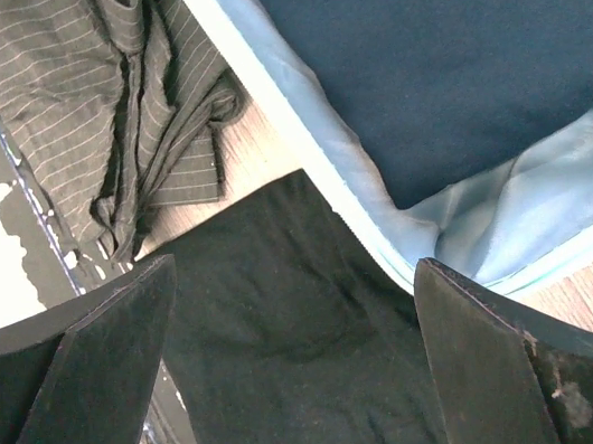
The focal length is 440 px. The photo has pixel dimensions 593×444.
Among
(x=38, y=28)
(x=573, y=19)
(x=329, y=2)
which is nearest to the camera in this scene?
(x=573, y=19)

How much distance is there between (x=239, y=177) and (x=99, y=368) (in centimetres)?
26.3

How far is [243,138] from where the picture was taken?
346mm

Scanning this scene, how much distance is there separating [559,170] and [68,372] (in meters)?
0.243

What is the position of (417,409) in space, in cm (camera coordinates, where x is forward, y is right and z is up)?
(30.3, 8.4, -12.9)

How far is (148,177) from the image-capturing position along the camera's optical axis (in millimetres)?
333

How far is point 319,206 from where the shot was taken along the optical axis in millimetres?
314

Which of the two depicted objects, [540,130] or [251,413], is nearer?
[540,130]

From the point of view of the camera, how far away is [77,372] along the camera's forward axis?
86 millimetres

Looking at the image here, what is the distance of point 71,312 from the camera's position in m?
0.095

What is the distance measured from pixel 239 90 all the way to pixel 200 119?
0.039 metres

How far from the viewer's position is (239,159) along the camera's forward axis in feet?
1.145

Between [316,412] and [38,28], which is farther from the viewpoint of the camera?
[38,28]

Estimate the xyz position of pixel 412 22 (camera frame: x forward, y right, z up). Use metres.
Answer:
(0.226, 0.061, 0.104)

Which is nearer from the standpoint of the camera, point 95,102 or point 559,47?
point 559,47

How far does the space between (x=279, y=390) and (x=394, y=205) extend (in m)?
0.158

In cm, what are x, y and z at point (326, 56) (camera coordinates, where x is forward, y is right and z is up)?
(25.5, 1.7, 9.7)

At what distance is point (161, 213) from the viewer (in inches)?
14.49

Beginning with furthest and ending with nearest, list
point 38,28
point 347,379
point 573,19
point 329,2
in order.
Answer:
1. point 38,28
2. point 347,379
3. point 329,2
4. point 573,19

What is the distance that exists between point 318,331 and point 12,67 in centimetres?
31.9

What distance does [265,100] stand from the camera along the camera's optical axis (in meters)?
0.210

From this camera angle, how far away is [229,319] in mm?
327

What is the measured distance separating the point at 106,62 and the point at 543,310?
0.367 metres
